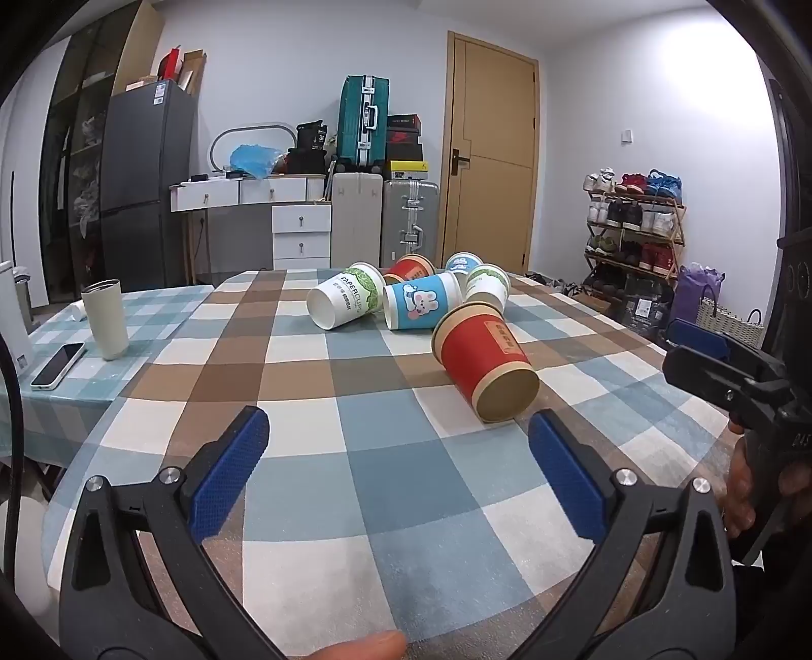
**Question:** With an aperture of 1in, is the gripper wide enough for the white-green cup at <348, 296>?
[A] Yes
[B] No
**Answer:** [B] No

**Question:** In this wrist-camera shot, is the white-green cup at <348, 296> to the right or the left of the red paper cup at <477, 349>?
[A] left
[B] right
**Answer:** [A] left

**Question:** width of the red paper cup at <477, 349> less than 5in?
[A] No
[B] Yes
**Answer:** [B] Yes

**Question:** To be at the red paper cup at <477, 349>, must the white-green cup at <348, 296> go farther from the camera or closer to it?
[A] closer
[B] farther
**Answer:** [A] closer

